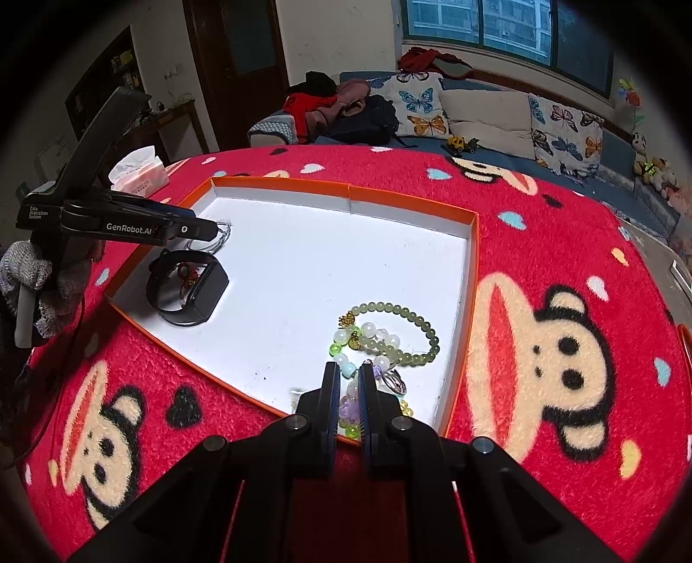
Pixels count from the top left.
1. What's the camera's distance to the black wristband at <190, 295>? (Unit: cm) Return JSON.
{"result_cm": 16.8}
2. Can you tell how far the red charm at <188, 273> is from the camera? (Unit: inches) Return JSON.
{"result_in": 8.1}
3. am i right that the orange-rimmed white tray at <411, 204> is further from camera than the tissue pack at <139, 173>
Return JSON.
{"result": false}
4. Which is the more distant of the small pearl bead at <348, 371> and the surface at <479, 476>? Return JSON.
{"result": "small pearl bead at <348, 371>"}
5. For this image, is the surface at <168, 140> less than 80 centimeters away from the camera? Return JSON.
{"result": false}
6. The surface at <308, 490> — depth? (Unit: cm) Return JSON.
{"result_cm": 11.6}
